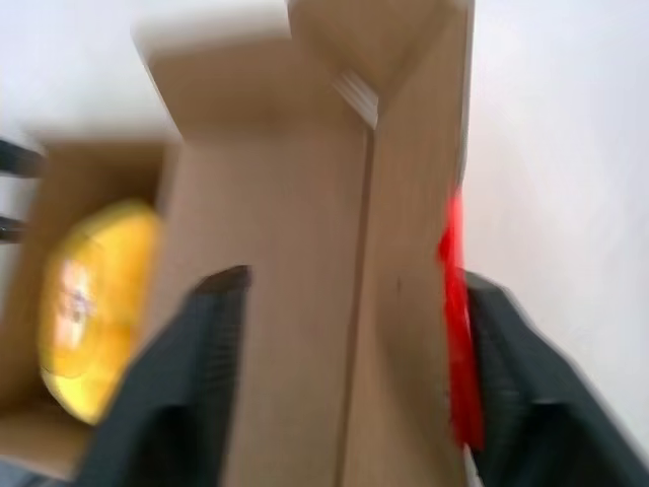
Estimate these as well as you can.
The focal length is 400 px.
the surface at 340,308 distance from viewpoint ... 0.158 m
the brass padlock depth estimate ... brass padlock not found
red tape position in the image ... 461,336
